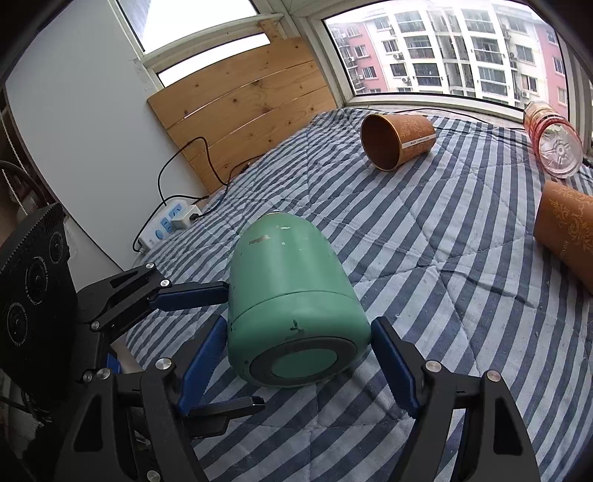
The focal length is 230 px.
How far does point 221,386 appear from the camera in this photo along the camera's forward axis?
0.508ft

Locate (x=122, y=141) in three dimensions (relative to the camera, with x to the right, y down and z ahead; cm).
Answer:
(-35.9, -23.7, 32.1)

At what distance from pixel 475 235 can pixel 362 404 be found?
15.9cm

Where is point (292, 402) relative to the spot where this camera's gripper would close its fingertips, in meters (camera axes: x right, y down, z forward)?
(-0.004, 0.059, 0.000)

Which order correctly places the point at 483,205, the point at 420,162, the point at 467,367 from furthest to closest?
the point at 420,162, the point at 483,205, the point at 467,367

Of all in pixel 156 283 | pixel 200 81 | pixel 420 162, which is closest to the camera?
pixel 156 283

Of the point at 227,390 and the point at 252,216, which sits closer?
the point at 227,390

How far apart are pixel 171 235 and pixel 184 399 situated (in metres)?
0.395

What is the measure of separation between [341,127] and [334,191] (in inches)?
10.27

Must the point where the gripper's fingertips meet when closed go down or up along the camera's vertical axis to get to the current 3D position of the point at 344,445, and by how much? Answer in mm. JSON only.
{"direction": "down", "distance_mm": 73}

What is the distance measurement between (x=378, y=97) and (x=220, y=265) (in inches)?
24.60

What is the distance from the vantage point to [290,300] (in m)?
0.095

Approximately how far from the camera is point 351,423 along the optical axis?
4.20 inches

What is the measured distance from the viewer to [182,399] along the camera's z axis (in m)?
0.060

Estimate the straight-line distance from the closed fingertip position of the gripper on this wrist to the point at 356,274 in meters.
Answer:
0.071

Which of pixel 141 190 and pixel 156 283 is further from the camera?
pixel 141 190

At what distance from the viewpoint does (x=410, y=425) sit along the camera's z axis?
91mm

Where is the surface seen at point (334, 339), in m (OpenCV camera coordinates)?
(0.016, 0.036, 0.095)

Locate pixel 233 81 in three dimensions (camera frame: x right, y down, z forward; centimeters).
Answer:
(-14.7, -40.6, 39.9)

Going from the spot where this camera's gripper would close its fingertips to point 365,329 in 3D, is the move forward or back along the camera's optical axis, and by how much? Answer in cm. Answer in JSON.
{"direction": "back", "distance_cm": 2.9}

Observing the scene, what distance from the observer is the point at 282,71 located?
0.448m

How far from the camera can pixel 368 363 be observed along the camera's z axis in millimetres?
128

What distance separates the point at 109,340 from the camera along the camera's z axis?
10.7cm

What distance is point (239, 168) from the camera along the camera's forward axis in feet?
1.624

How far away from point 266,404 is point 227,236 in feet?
0.721

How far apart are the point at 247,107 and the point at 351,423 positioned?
0.584 m

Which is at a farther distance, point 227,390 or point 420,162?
point 420,162
